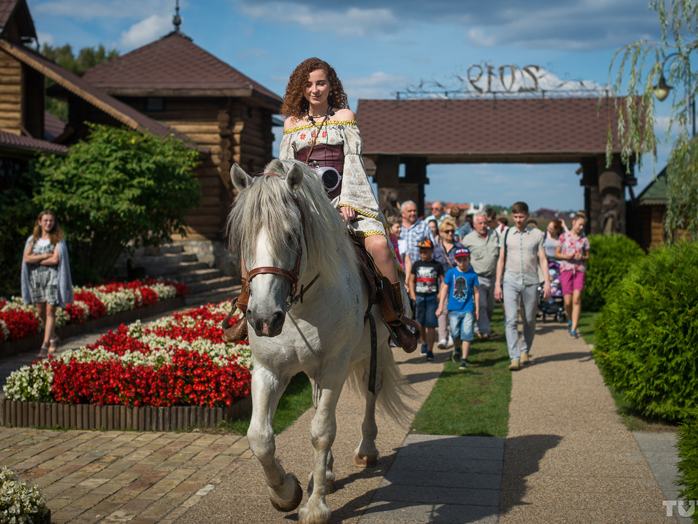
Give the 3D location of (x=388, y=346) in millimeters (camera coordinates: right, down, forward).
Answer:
(347, 737, 5610)

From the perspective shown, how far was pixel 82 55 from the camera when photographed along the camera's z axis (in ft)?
176

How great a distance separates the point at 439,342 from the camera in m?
11.1

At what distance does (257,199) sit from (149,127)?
17.1 metres

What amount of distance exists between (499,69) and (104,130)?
39.6 ft

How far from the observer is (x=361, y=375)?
5683 mm

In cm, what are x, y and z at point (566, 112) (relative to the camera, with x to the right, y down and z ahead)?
(689, -472, 2018)

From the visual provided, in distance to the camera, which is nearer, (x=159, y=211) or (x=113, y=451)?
(x=113, y=451)

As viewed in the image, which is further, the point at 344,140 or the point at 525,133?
the point at 525,133

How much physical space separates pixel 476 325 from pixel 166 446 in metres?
8.29

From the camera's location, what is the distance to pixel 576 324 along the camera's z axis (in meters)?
12.0

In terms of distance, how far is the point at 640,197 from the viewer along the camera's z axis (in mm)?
20816

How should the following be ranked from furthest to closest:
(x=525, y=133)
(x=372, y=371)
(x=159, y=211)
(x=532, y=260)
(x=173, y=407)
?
(x=525, y=133)
(x=159, y=211)
(x=532, y=260)
(x=173, y=407)
(x=372, y=371)

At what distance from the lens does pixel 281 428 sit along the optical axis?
6.38 metres

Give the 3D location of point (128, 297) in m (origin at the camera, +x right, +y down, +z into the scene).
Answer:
(-4.66, 0.75, 13.71)

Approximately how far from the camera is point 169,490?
188 inches

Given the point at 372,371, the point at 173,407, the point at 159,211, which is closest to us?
the point at 372,371

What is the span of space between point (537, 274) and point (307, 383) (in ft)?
12.1

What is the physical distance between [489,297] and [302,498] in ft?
24.6

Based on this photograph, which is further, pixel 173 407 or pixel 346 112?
pixel 173 407

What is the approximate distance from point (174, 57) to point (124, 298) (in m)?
13.2

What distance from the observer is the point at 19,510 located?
3698 millimetres

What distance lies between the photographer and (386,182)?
19.7m
